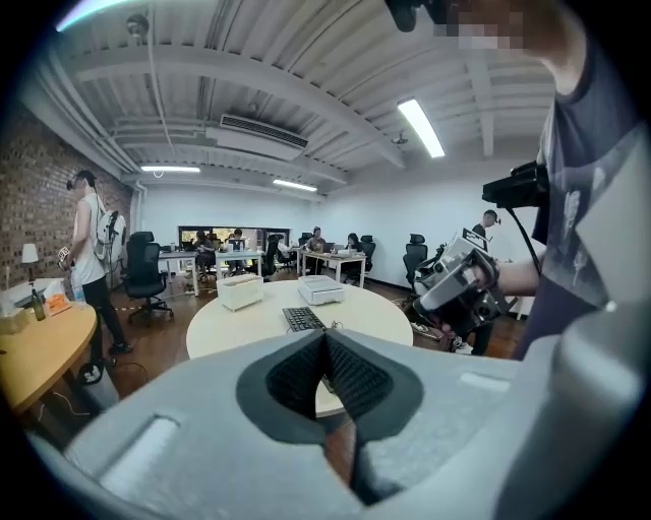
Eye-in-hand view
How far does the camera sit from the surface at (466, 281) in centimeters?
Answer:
16 centimetres.
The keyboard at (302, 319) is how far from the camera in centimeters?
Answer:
57 centimetres.
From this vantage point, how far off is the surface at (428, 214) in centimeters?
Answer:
257 centimetres.
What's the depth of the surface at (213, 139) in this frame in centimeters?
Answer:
191 centimetres.
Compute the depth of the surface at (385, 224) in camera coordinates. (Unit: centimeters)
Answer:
334 centimetres.
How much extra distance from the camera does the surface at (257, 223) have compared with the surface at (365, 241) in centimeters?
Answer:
85 centimetres.
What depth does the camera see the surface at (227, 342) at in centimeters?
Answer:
42 centimetres.
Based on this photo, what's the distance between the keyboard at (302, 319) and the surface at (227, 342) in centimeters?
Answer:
28 centimetres.
